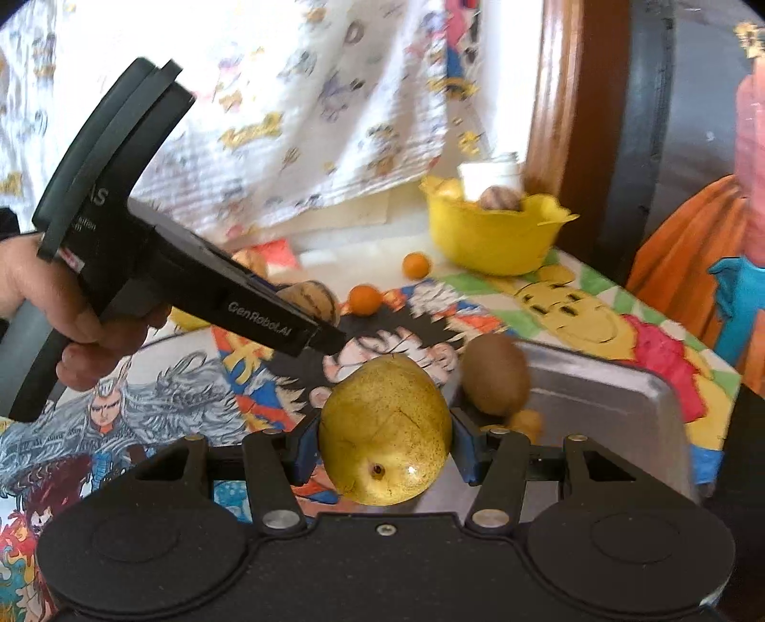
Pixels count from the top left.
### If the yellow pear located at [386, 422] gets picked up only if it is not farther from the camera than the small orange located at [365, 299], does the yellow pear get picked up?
Yes.

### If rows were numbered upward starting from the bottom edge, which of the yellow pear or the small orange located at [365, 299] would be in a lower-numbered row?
The yellow pear.

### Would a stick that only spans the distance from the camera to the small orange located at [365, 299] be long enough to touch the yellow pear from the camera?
Yes.

